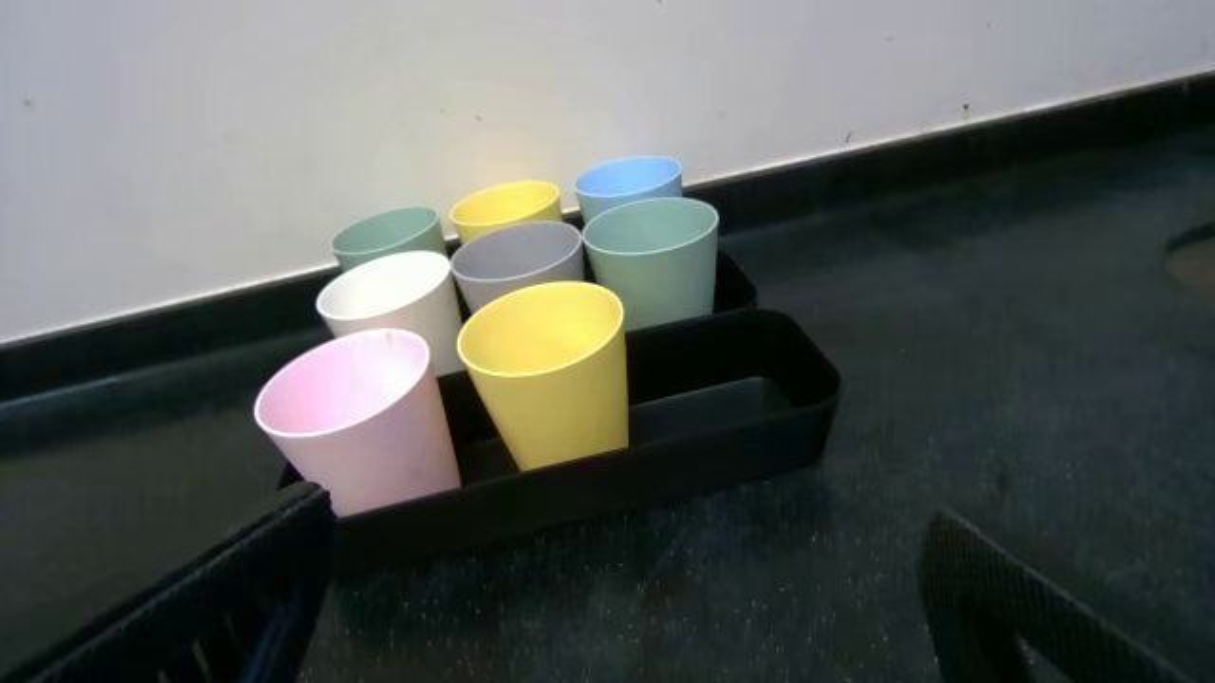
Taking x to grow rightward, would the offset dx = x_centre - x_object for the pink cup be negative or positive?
positive
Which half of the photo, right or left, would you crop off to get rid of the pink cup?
left
